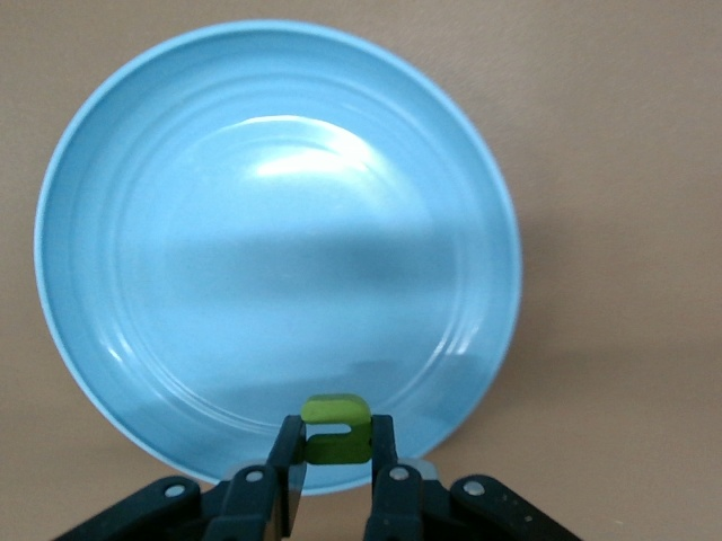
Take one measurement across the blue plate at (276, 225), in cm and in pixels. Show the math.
Actual size ~ 19.2 cm
Opposite edges: (37, 275), (513, 216)
Size in pixels = sqrt((513 - 37)**2 + (275 - 216)**2) = 480 px
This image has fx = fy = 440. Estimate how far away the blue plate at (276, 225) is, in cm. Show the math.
Depth = focal length * actual size / size in pixels = 440 * 19.2 / 480 = 17.6 cm
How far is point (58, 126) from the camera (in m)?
0.19
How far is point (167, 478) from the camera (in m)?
0.11
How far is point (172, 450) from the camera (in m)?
0.20
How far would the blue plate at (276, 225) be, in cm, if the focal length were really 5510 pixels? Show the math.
Depth = focal length * actual size / size in pixels = 5510 * 19.2 / 480 = 220.4 cm
